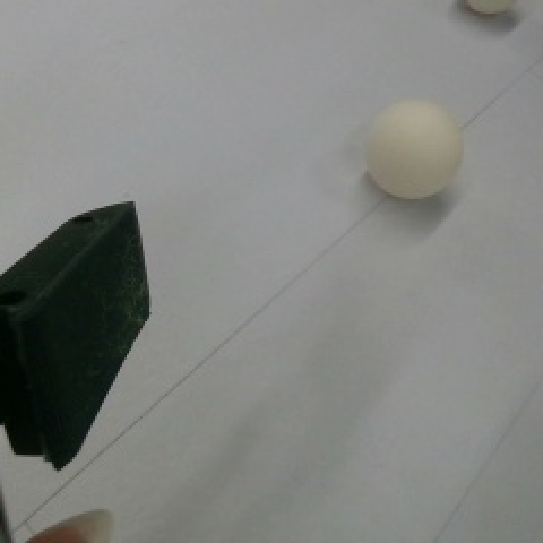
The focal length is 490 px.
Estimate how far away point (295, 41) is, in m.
0.269
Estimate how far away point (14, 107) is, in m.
0.224
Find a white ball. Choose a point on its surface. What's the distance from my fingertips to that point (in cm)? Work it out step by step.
Where the fingertips would meet: pixel (338, 250), depth ≈ 10.8 cm
White ball: pixel (415, 143), depth ≈ 18.7 cm
Forward = object depth − fingertip depth = 18.7 − 10.8 = 7.9 cm
Right of the fingertips ≈ 3.3 cm
Down from the fingertips ≈ -4.4 cm
Distance = √(forward² + right² + down²) = √(7.9² + 3.3² + (-4.4)²) = 9.6 cm
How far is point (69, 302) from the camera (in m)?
0.072
